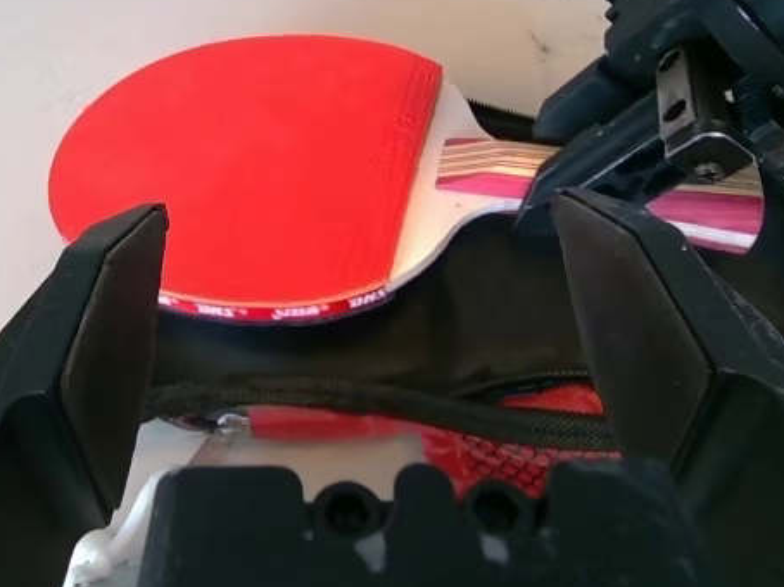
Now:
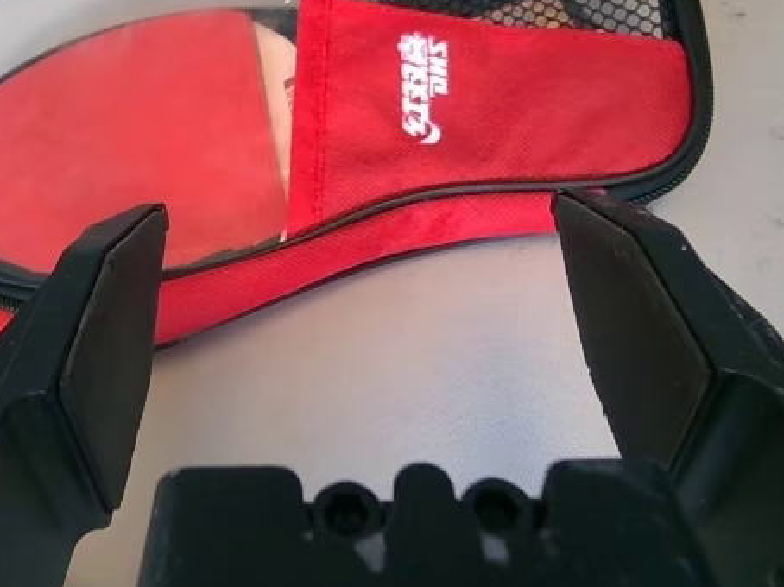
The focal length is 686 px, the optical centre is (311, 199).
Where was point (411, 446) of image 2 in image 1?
hidden
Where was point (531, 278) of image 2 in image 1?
hidden
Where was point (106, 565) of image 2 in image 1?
hidden
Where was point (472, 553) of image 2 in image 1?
on the gripper
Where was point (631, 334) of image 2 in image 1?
on the gripper
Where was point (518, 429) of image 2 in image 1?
hidden
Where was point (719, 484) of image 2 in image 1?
on the gripper
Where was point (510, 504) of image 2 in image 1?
on the gripper
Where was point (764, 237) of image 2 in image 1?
out of view
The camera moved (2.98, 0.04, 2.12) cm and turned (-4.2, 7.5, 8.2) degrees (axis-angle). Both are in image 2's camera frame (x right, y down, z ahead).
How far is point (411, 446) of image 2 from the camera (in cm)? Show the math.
In image 1: hidden, so can't triangulate
Depth by eye ~ 18.0 cm
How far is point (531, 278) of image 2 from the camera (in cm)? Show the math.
In image 1: hidden, so can't triangulate
Depth by eye ~ 20.2 cm
